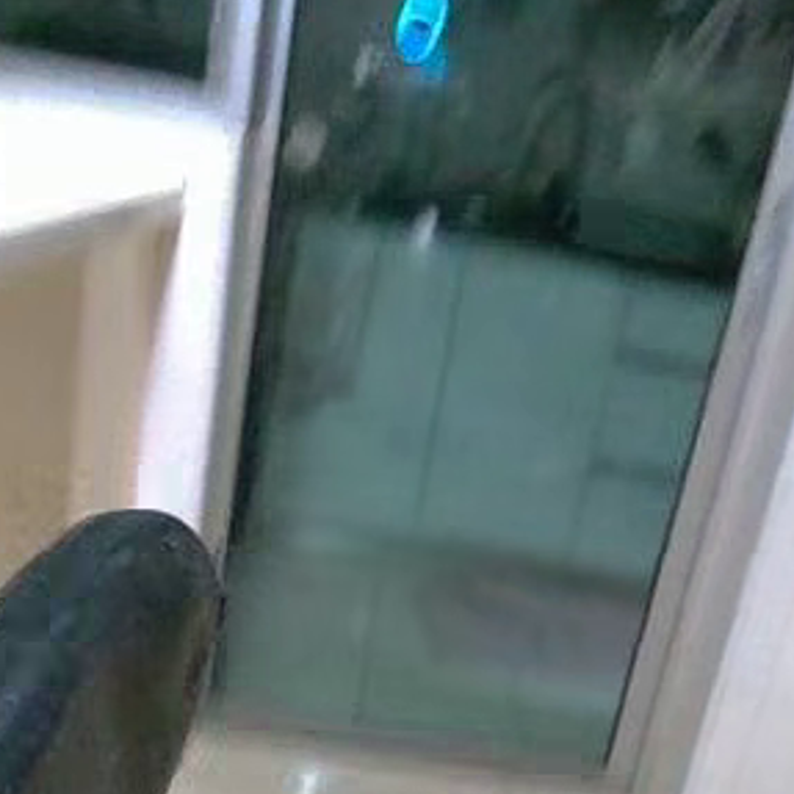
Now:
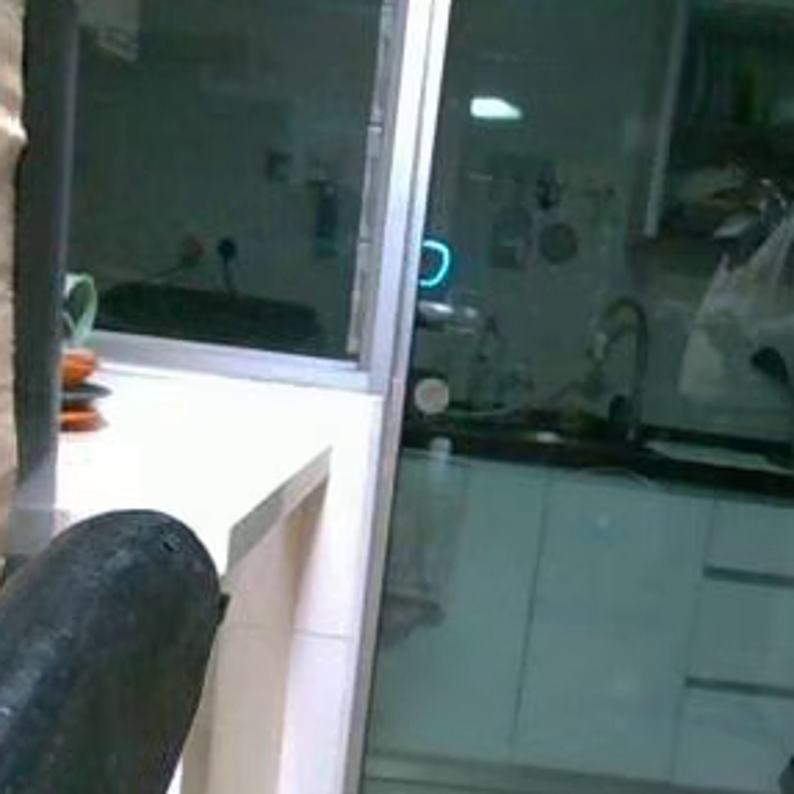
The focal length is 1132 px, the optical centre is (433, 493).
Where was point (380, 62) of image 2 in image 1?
out of view
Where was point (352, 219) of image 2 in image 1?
out of view
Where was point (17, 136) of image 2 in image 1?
out of view
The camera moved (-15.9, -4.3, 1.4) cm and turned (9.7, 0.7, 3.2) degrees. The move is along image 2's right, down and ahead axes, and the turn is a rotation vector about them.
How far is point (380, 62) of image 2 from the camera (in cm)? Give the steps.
In image 1: out of view, so can't triangulate
Estimated depth: about 111.1 cm
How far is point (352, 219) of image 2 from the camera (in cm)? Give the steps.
In image 1: out of view, so can't triangulate
Estimated depth: about 112.8 cm
